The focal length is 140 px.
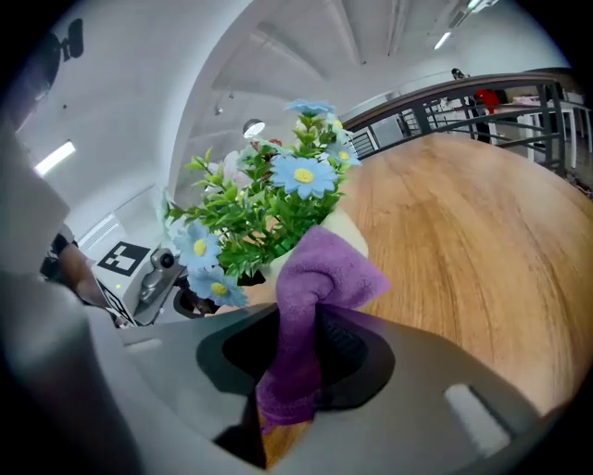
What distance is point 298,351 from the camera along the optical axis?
0.285 feet

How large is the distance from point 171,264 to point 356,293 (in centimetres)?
20.6

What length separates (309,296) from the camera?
95 millimetres

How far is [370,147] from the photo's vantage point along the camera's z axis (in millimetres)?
3830

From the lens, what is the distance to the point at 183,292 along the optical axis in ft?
0.422

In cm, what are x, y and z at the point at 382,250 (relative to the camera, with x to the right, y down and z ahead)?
(10.1, 2.0, 15.5)

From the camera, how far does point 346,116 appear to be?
4.026 meters

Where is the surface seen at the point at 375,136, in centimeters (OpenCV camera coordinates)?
(254.4, -324.6, 374.6)

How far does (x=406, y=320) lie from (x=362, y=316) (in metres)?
0.055

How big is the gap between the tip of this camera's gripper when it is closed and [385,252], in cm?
12.2

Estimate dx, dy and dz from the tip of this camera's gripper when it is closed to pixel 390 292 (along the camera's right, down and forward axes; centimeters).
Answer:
(9.2, 0.1, 0.5)

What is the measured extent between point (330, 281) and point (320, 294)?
1.2 centimetres

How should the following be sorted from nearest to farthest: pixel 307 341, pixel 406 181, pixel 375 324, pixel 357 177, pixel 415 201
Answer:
pixel 375 324 < pixel 307 341 < pixel 415 201 < pixel 406 181 < pixel 357 177

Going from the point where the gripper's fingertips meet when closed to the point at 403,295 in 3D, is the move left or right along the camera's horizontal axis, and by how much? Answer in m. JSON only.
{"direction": "right", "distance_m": 0.100}

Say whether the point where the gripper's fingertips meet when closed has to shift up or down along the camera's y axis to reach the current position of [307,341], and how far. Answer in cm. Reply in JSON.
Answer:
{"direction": "down", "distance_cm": 2.6}

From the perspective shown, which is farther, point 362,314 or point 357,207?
point 357,207

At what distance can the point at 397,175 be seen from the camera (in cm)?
29.0

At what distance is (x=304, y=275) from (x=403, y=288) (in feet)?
0.308

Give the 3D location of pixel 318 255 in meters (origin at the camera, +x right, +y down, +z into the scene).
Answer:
(0.014, 0.015, 0.100)

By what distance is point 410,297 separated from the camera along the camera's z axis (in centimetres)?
9.7

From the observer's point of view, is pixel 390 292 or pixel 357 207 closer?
pixel 390 292

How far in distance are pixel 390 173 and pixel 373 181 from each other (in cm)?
5.5

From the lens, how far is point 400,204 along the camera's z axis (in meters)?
0.199

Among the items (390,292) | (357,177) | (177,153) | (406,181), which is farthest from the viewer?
(177,153)

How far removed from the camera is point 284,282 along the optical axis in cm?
9.9

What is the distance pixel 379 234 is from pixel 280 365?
18.7 centimetres

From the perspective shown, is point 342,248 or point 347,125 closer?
point 342,248
